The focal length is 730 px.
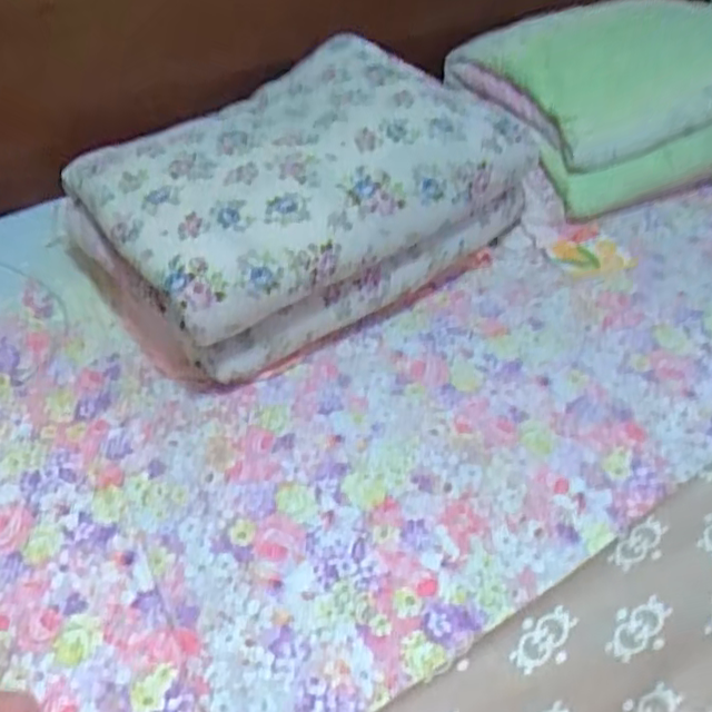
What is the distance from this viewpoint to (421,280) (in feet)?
3.652

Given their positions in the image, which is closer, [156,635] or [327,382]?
[156,635]

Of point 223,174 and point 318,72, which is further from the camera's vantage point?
point 318,72

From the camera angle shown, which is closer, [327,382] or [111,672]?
[111,672]

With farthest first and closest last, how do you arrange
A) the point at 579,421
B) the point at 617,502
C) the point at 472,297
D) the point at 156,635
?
the point at 472,297
the point at 579,421
the point at 617,502
the point at 156,635

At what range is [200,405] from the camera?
1003 mm

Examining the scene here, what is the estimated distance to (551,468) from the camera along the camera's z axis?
88.9 centimetres

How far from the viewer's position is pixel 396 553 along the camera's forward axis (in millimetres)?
806

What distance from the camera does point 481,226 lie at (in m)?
1.187

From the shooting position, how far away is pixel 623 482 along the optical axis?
0.866 metres

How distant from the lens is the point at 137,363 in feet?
3.481

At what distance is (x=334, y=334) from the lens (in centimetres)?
108.4

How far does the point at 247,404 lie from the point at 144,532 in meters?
0.222

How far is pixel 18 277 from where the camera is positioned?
1201 millimetres

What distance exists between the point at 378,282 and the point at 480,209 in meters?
0.221

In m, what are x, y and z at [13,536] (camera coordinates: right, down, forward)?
(-0.392, 0.207, 0.840)

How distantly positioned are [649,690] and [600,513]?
8.33 inches

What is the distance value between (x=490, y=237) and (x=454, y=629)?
69.3 cm

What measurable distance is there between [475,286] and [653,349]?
0.291 metres

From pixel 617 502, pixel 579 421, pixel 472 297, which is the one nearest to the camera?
pixel 617 502

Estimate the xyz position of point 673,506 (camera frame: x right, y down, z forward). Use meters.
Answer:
(0.357, 0.169, 0.823)

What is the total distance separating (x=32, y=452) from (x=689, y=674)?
786 millimetres

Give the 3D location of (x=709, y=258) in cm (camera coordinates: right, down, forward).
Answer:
(57.9, -16.0, 120.1)
